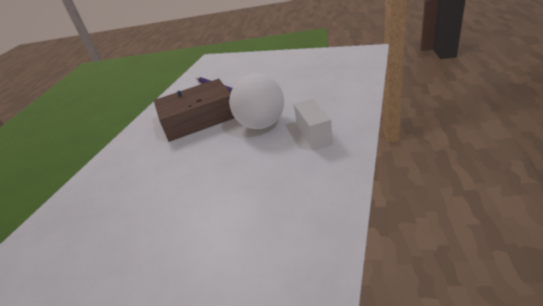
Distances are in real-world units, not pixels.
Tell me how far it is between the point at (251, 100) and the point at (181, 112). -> about 108mm
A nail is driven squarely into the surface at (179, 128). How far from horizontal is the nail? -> about 0 deg
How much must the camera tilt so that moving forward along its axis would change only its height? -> about 54 deg
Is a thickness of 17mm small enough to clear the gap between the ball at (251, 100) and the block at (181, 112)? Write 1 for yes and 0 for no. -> 0
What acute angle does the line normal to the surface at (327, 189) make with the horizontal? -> about 90 deg
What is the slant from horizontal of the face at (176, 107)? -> about 0 deg
